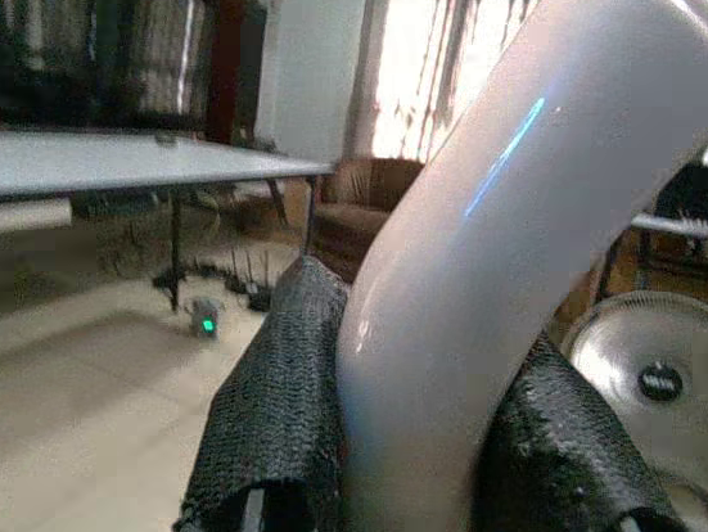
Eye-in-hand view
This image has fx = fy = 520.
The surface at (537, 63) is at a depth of 0.064 m.
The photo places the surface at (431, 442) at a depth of 0.065 m.
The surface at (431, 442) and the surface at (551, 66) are 0.048 m apart.
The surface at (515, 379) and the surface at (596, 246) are 0.019 m apart.
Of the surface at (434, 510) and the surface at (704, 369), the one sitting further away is the surface at (704, 369).
